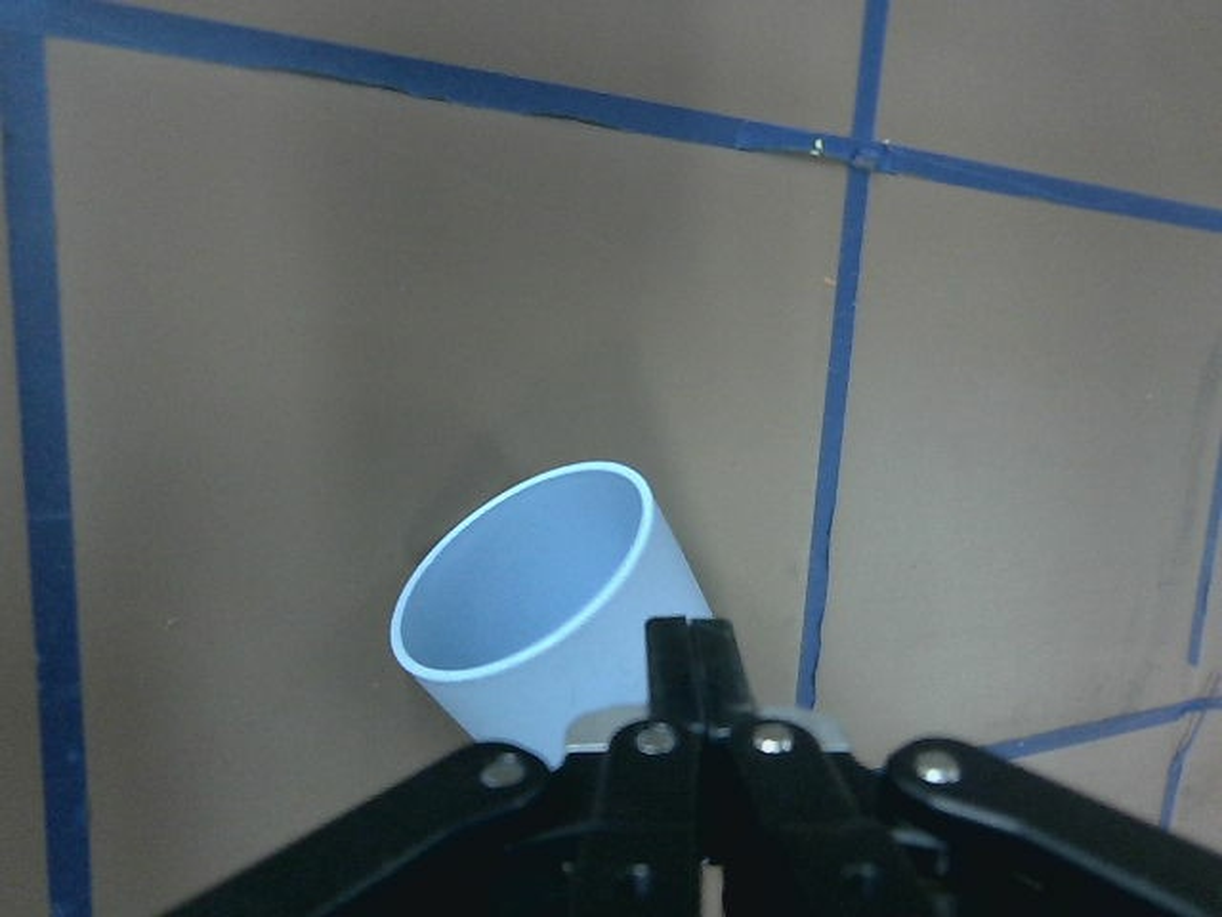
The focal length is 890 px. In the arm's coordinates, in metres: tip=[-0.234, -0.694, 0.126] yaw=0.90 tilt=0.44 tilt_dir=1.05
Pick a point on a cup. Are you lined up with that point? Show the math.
Cup: pixel (520, 619)
Going straight down, the gripper lands at: (540, 561)
Gap right in the picture ≈ -0.006 m
Gap up in the picture ≈ -0.015 m
Picture right, in the arm's axes = (cos(yaw), sin(yaw)) = (cos(0.90), sin(0.90)) = (0.622, 0.783)
Picture up, in the arm's axes = (-sin(yaw), cos(yaw)) = (-0.783, 0.622)
Move = gap right × picture right + gap up × picture up = -0.006 × (0.622, 0.783) + (-0.015) × (-0.783, 0.622) = (0.008, -0.014) m
New position = tip + move = (-0.234, -0.694) + (0.008, -0.014) = (-0.226, -0.708) m
Distance to move = √(0.008² + (-0.014)²) = 0.016 m
Lined up (within 0.02 m)? 0.016 < 0.02, so yes
